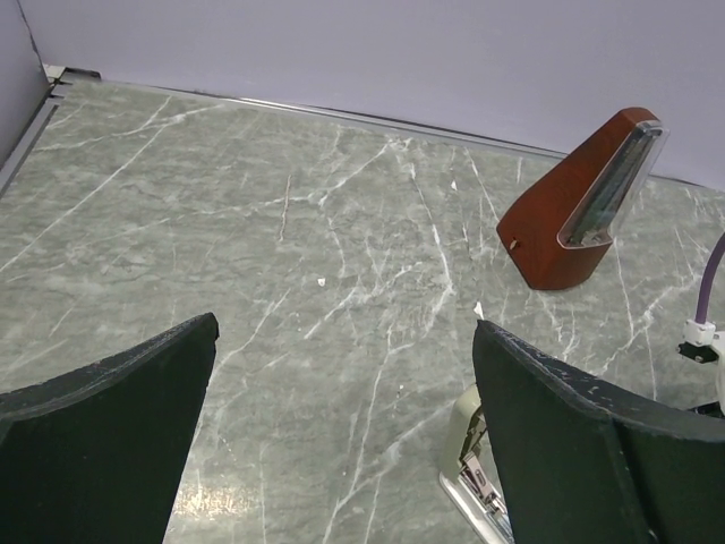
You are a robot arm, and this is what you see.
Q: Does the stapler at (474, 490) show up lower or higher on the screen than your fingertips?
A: lower
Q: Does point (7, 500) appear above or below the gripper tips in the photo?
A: below
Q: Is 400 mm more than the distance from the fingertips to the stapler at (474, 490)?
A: yep
